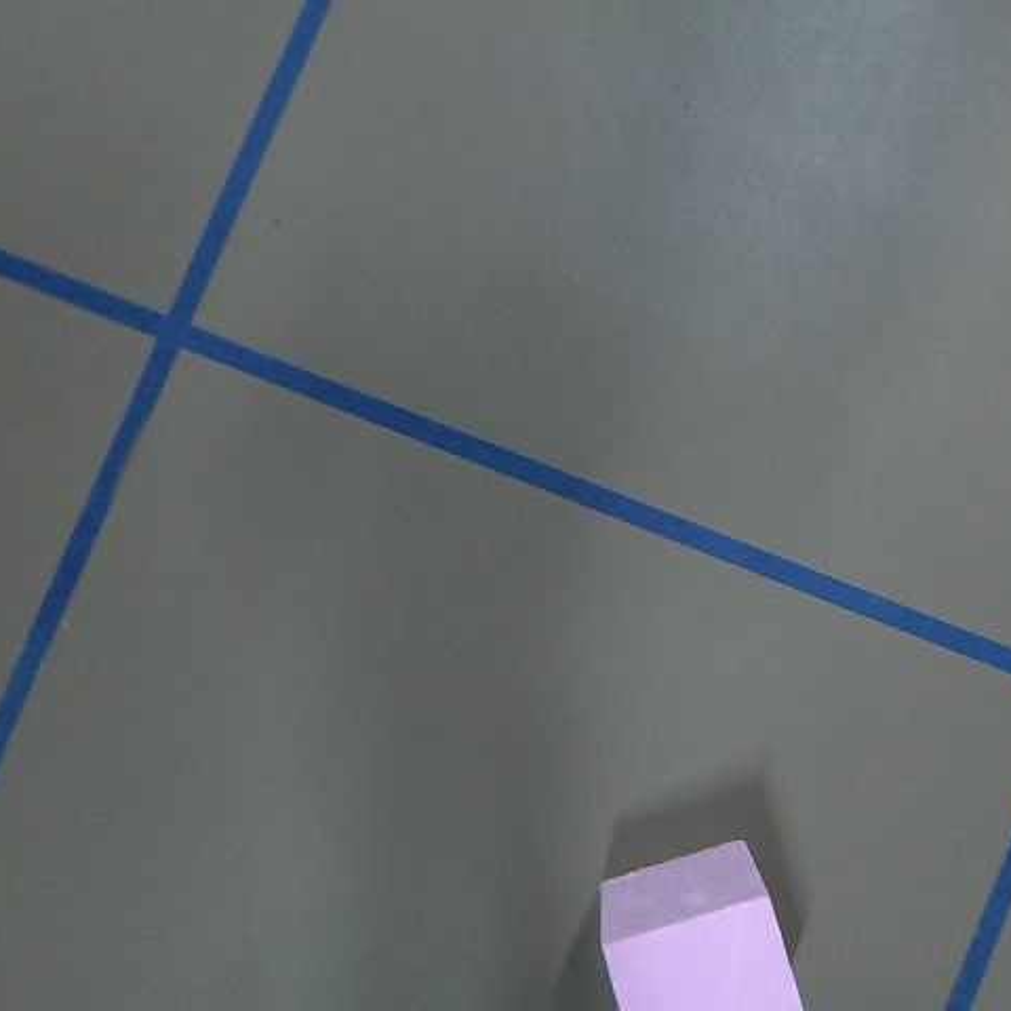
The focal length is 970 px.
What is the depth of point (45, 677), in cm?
39.0
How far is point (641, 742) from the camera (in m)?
0.396
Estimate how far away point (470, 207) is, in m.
0.396
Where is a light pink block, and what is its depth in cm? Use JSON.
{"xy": [694, 942], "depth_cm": 33.6}
